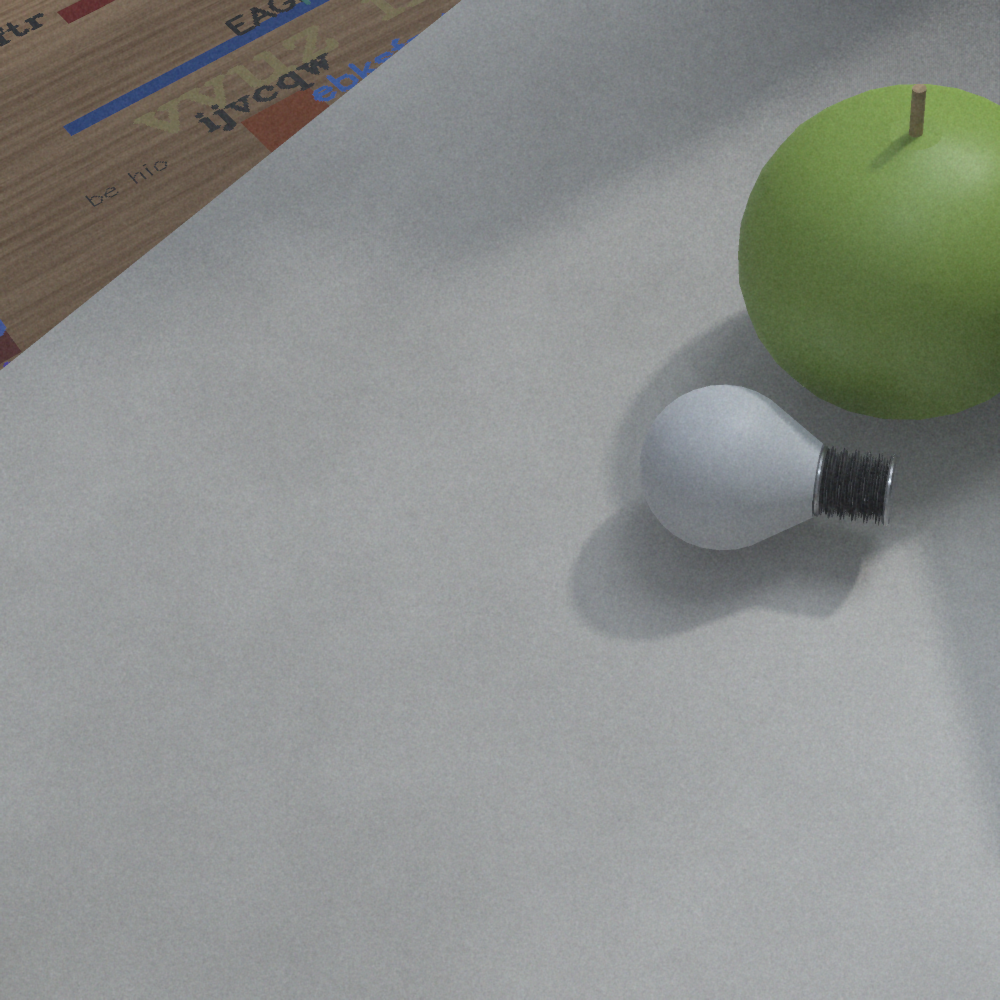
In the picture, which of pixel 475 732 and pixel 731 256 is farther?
pixel 731 256

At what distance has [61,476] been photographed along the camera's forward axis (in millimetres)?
362

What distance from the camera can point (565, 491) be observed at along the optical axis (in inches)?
13.38

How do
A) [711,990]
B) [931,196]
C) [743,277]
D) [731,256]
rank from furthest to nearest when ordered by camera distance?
[731,256] > [743,277] > [931,196] > [711,990]

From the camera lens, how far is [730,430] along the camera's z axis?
0.303 metres

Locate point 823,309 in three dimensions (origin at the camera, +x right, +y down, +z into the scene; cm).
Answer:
(6.0, -3.5, 30.4)

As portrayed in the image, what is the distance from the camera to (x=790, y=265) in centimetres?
30.7

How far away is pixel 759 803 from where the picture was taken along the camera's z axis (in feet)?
0.955

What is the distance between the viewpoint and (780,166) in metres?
0.315

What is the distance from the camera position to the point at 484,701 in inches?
12.27

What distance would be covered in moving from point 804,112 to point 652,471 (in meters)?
0.135

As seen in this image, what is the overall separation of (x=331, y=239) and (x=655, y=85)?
0.301ft

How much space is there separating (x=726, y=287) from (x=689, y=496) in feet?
0.265

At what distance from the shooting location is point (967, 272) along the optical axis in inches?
11.57

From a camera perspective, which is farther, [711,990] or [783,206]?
[783,206]

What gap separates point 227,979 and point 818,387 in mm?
155

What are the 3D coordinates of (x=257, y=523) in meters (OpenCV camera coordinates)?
(-0.051, 0.005, 0.346)
